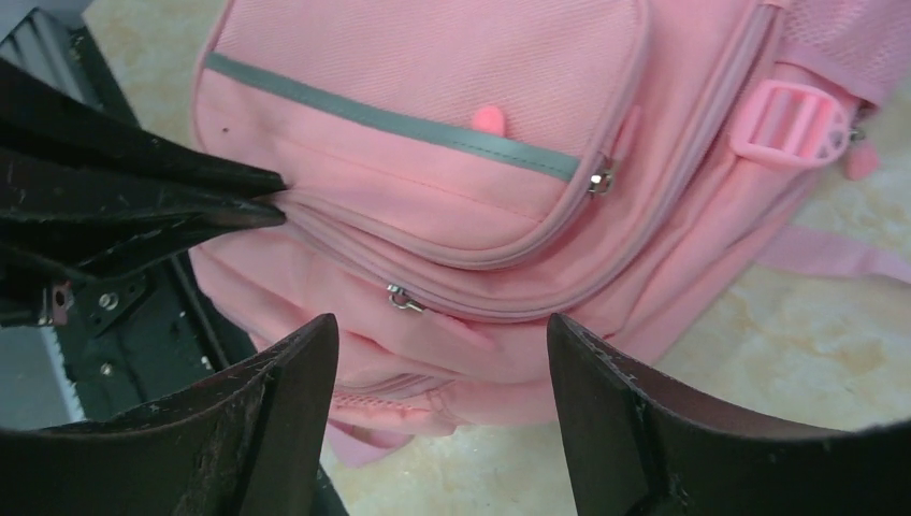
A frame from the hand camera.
(1) What's the camera depth reading for the bag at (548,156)? [centimetres] Number only.
Solution: 18.2
(2) Report the depth value at the pink strap at (808,252). [centimetres] Number only.
Solution: 24.0
